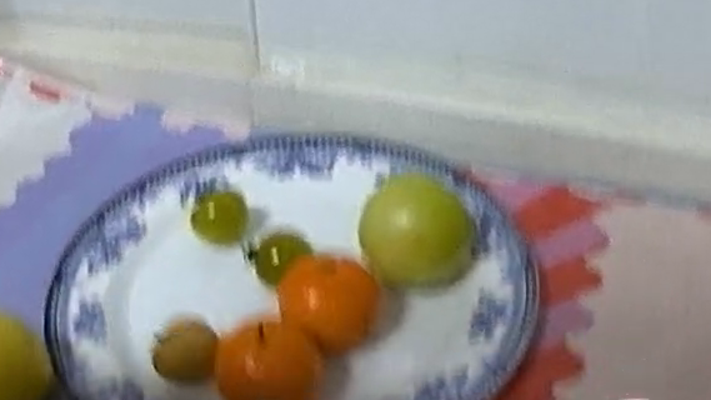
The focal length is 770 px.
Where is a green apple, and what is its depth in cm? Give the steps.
Position in the image: (416, 231)
Endpoints: (357, 231), (476, 231)
Size in the image = 476 - 357 = 119 px
Real size ≈ 5.0 cm
Distance from the camera = focal length · real size / size in the image = 770 · 5.0 / 119 = 32.4 cm
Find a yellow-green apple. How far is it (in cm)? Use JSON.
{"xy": [4, 369], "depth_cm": 24.6}
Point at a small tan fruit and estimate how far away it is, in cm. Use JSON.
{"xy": [185, 350], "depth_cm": 27.9}
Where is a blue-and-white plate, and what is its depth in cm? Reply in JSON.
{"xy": [95, 316], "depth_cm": 30.8}
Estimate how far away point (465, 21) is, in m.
0.38
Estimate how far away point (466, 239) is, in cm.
32.7
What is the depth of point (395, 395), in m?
0.28
